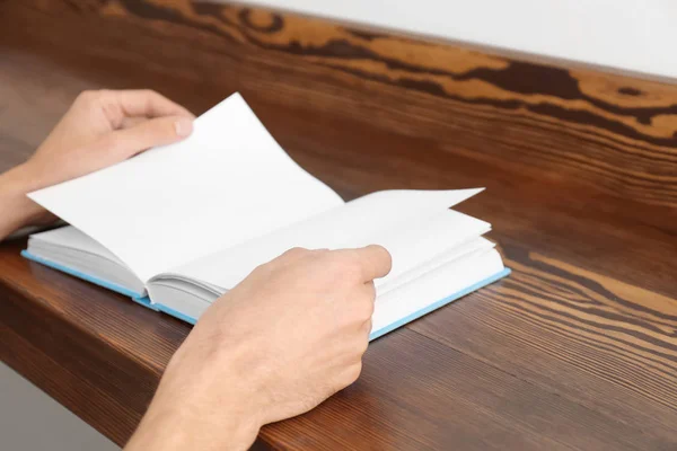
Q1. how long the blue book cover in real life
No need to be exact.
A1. Around 259 mm

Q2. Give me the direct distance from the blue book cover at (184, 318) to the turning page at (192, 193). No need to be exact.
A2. Around 107 mm

